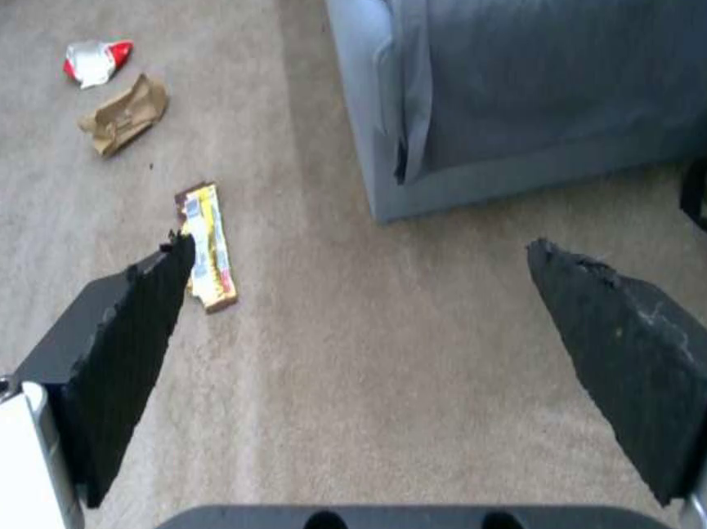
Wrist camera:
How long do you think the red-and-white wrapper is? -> 14.0 cm
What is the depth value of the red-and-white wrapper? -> 97.5 cm
